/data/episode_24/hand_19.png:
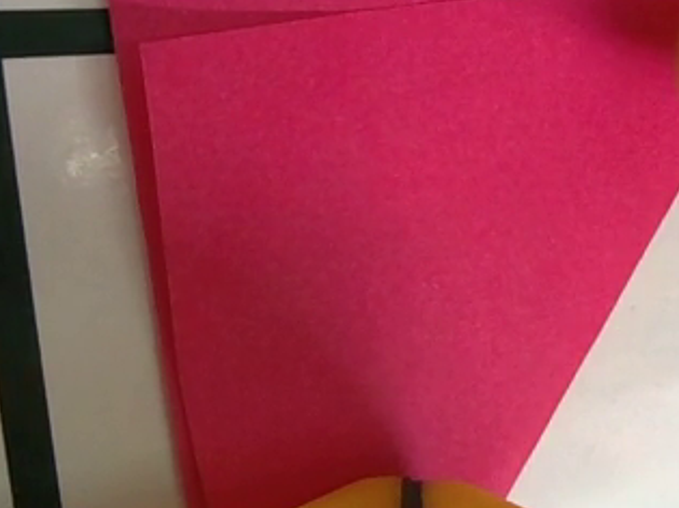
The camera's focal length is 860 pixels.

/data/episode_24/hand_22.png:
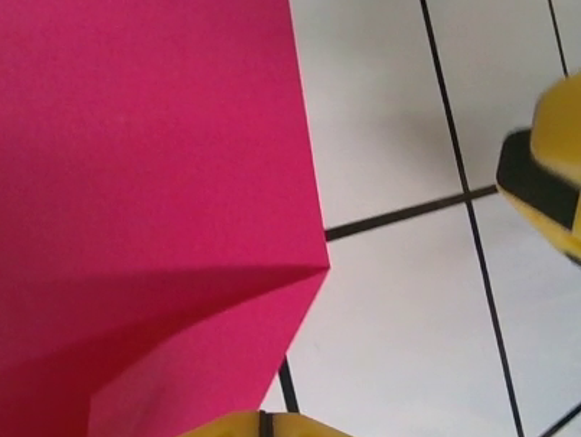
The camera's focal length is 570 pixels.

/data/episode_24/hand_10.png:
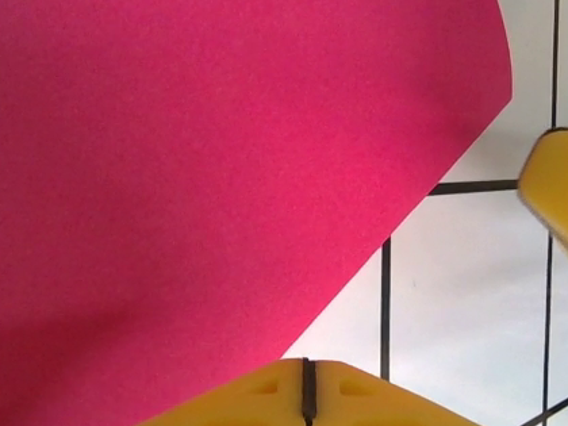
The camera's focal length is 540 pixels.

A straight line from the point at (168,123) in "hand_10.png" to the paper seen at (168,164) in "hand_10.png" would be 0.9 cm long.
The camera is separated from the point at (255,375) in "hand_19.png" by 8.7 cm.
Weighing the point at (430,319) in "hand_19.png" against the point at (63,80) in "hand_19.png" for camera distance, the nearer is the point at (63,80) in "hand_19.png".
